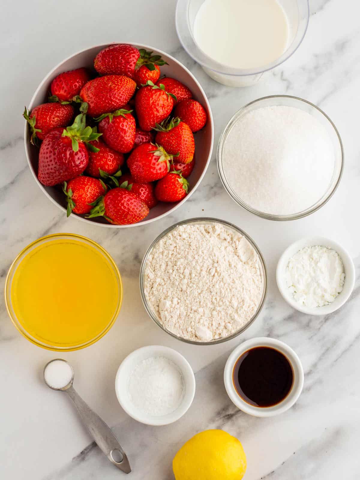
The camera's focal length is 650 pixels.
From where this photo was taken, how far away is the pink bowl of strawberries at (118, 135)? ~53.3 centimetres
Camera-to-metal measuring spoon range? ~59.8 centimetres
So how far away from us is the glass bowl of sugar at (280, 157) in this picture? ~57.0 centimetres
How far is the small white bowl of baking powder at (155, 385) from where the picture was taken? ~58.5 centimetres
